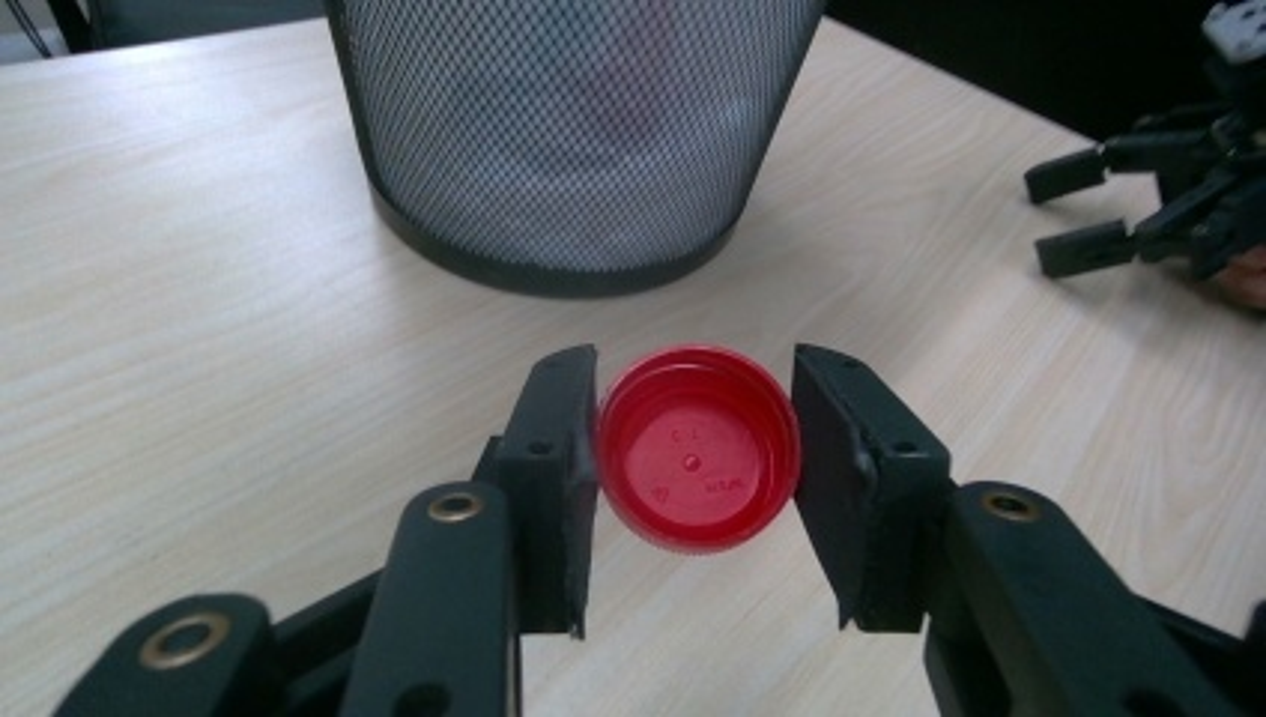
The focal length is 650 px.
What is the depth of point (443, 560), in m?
0.061
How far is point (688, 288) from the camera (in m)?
0.296
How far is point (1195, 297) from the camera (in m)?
0.365
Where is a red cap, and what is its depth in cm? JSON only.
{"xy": [697, 419], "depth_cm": 9.8}
